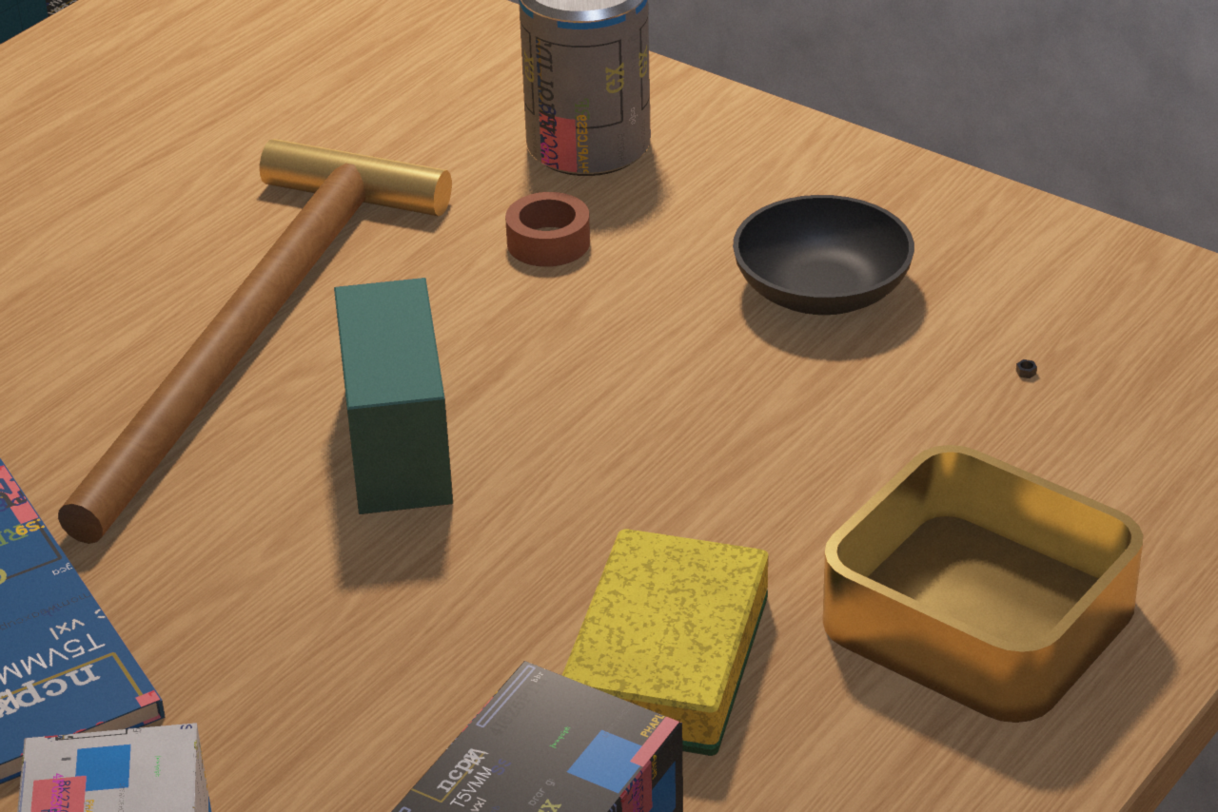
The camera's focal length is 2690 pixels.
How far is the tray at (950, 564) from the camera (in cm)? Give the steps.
True size ≈ 13.2 cm
Endpoints: (852, 517), (1111, 641)
Size in pixels = √((1111 − 852)² + (641 − 517)²) = 287 px
Distance = focal length × true size ÷ size in pixels = 2690 × 13.2 ÷ 287 = 123.7 cm
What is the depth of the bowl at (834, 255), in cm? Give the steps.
True size ≈ 9.7 cm
Endpoints: (735, 255), (913, 255)
Size in pixels = 913 − 735 = 178 px
Distance = focal length × true size ÷ size in pixels = 2690 × 9.7 ÷ 178 = 146.6 cm
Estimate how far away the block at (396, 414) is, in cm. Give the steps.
True size ≈ 12.1 cm
Endpoints: (382, 282), (407, 509)
Size in pixels = √((407 − 382)² + (509 − 282)²) = 228 px
Distance = focal length × true size ÷ size in pixels = 2690 × 12.1 ÷ 228 = 142.8 cm
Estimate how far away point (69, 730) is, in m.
1.21
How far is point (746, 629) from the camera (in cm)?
123.1
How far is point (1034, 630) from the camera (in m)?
1.25
